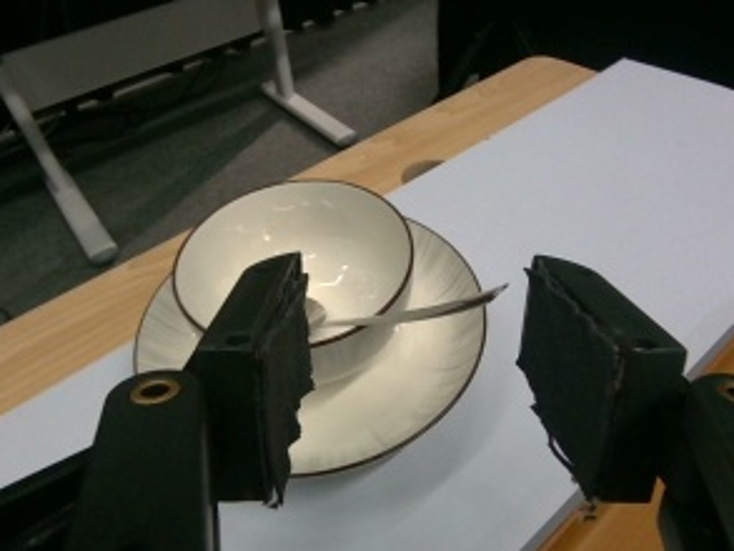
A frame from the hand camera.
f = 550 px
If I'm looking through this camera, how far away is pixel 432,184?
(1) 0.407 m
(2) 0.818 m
(1)
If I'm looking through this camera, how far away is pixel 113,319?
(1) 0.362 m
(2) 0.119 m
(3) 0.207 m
(1)
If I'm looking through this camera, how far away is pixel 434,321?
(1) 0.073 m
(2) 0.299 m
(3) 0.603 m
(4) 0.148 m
(2)
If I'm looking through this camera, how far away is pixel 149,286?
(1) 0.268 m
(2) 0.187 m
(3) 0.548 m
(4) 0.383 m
(4)
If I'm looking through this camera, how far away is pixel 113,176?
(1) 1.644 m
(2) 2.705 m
(1)
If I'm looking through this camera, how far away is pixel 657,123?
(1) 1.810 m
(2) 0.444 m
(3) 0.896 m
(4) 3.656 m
(2)
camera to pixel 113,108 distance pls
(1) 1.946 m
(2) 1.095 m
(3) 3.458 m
(1)
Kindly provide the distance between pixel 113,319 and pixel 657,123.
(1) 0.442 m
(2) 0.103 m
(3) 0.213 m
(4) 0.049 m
(1)
